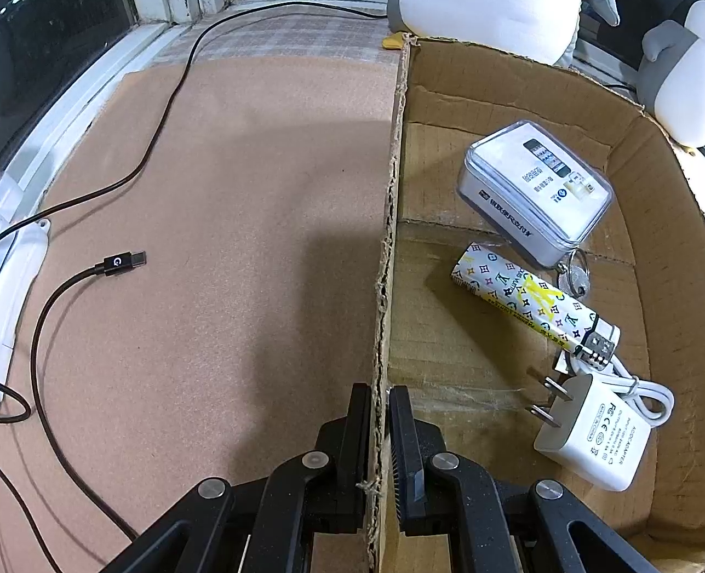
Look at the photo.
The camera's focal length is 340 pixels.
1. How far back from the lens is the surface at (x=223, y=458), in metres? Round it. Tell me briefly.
The surface at (x=223, y=458) is at a depth of 0.12 metres.
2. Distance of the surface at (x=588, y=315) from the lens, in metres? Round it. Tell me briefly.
The depth of the surface at (x=588, y=315) is 0.12 metres.
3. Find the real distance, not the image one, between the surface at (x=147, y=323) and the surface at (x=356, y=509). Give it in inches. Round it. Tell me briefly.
The surface at (x=147, y=323) and the surface at (x=356, y=509) sit about 5 inches from each other.
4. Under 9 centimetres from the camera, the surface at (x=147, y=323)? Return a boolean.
false
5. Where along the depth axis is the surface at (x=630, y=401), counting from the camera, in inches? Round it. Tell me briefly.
The estimated depth of the surface at (x=630, y=401) from the camera is 4 inches.
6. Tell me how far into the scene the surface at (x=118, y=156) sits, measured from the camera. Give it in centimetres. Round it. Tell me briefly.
From where the picture was taken, the surface at (x=118, y=156) is about 19 centimetres away.
